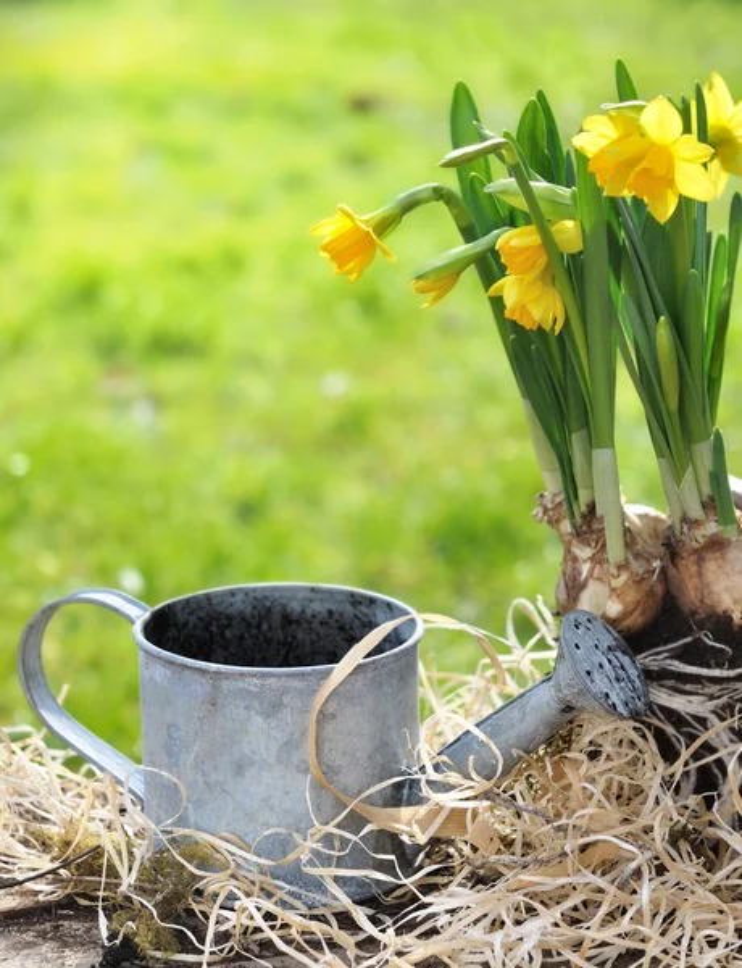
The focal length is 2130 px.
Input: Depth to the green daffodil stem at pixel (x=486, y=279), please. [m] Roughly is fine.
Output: 0.72
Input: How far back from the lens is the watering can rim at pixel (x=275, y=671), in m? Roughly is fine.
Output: 0.68
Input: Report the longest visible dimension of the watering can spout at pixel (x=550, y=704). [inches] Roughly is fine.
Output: 3
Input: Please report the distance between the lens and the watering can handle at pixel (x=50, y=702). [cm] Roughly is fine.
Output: 78
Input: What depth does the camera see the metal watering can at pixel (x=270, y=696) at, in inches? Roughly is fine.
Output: 27
